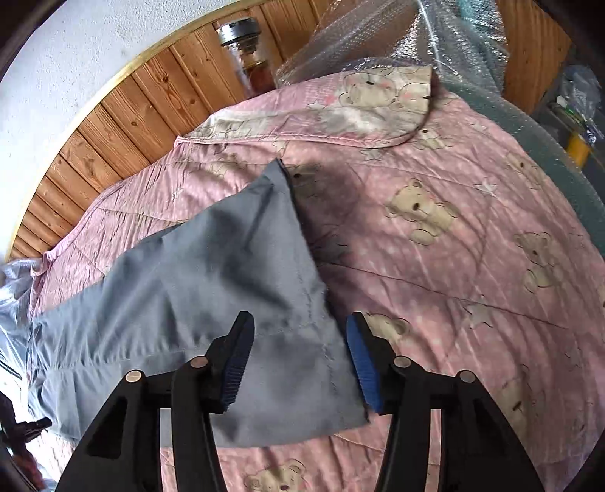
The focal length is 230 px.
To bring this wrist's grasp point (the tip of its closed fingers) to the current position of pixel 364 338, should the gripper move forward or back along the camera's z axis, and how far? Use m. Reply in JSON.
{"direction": "back", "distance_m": 0.042}

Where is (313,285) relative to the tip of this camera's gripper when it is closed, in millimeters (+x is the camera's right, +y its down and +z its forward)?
(9, -17, 30)

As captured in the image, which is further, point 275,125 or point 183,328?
point 275,125

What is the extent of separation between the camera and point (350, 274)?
163mm

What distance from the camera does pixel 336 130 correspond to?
236 millimetres

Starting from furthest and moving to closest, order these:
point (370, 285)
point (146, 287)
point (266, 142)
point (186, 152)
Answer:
1. point (186, 152)
2. point (266, 142)
3. point (146, 287)
4. point (370, 285)

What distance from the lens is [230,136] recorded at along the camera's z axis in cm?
29.3

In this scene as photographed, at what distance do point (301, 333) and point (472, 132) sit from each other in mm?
289

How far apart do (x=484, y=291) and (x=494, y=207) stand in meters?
0.081

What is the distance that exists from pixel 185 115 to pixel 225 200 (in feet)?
1.129

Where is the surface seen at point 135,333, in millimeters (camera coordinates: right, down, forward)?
(-168, 78, 187)

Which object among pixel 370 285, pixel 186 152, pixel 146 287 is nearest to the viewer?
pixel 370 285

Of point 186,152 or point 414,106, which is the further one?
point 186,152

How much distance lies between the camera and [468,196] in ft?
0.523

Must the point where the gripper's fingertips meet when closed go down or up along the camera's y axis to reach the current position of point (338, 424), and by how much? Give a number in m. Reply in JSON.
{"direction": "down", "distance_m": 0.068}

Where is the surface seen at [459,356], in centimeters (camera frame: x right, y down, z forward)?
(10.4, 6.4, 11.5)

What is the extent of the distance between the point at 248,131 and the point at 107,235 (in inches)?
12.01

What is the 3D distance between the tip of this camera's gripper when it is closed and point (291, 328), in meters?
0.030

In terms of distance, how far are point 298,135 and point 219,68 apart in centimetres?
27.9

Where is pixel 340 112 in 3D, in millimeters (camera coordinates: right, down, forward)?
(53, -180, 247)

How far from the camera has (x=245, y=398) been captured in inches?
5.51

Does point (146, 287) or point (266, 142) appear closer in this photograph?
point (146, 287)

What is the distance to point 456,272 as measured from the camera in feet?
0.456

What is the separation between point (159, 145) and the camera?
1.342 feet

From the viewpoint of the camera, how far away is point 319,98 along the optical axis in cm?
26.8

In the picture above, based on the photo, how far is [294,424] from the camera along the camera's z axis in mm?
125

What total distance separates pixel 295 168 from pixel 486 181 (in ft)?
0.636
